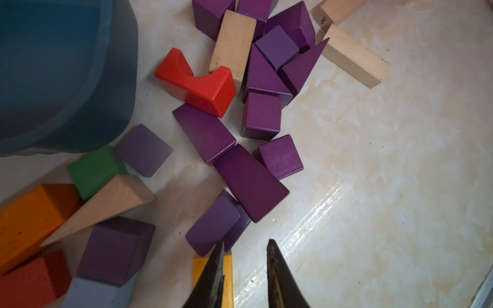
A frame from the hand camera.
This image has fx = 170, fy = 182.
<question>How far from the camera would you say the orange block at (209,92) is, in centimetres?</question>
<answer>12.6 centimetres</answer>
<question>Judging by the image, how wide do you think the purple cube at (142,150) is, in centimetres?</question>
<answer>3.5 centimetres</answer>
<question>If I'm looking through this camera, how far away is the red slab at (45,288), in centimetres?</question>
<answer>11.5 centimetres</answer>
